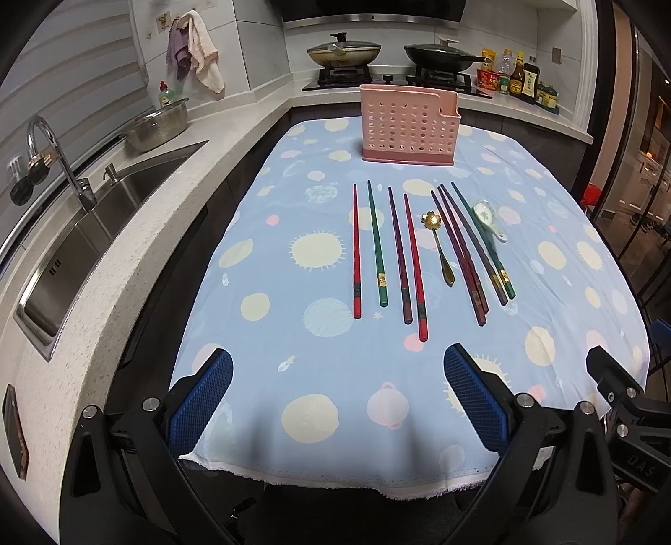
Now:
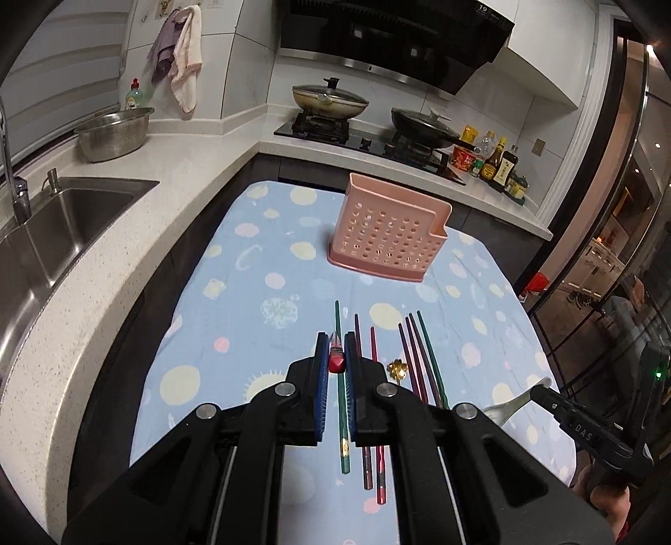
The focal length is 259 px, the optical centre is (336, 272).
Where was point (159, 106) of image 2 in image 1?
[192, 96]
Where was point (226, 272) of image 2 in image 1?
[275, 180]
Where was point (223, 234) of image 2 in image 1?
[271, 160]
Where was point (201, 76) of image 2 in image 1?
[221, 62]
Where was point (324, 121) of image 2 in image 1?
[346, 71]
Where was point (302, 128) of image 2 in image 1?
[328, 81]
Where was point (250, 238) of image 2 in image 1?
[294, 157]
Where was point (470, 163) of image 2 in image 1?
[496, 81]
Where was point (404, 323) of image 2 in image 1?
[436, 191]
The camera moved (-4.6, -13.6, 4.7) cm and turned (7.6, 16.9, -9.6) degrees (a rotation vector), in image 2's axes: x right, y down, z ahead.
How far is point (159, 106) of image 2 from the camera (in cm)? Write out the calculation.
Match in image 1: (192, 96)
Lens distortion: too large to triangulate
Depth ≈ 58.7 cm
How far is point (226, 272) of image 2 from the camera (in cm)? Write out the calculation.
Match in image 1: (275, 180)
Lens distortion: too large to triangulate
Depth ≈ 36.0 cm
